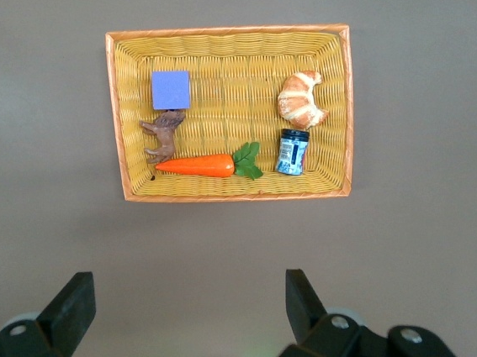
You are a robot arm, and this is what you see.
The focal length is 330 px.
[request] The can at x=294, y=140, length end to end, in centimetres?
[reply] approximately 7.9 centimetres
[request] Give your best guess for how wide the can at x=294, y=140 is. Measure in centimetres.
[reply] approximately 4.5 centimetres
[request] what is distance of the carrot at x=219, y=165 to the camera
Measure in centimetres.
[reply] approximately 58.7 centimetres
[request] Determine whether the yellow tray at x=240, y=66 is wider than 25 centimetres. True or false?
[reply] true
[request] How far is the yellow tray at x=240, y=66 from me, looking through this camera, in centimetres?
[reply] approximately 58.4 centimetres
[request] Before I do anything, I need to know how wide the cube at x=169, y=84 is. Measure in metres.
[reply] approximately 0.060 metres
